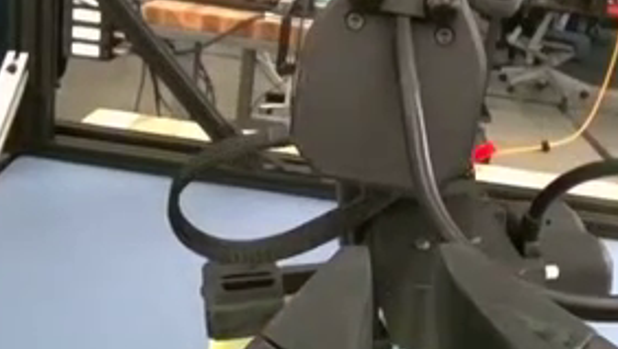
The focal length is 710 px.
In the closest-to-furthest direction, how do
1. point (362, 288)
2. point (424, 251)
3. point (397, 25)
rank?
point (362, 288), point (397, 25), point (424, 251)

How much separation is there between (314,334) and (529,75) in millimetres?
4104

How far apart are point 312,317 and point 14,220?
1.826 feet

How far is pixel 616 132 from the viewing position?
3697 mm

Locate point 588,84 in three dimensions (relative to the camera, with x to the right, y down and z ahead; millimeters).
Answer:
(1593, -513, 3962)

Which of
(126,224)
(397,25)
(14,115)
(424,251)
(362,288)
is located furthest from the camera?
(14,115)

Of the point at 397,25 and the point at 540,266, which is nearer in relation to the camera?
the point at 397,25

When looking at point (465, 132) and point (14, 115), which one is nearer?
point (465, 132)

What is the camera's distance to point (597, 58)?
3862 millimetres

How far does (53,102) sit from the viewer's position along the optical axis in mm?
701

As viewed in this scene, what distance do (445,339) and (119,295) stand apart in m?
0.43

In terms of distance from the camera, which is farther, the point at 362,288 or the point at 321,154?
the point at 321,154

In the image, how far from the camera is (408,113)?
0.21m

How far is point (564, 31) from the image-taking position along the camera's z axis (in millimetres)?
3842

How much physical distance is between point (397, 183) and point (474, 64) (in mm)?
42

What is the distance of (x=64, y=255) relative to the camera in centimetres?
54.2

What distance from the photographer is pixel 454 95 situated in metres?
0.21

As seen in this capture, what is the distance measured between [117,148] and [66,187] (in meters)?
0.08

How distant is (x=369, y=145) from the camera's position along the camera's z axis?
214 mm

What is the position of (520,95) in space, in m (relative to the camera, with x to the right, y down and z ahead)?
(1.235, -0.461, 4.083)

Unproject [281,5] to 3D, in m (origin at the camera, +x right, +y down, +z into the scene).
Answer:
(-0.060, -0.394, 1.662)

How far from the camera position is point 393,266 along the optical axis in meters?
0.26
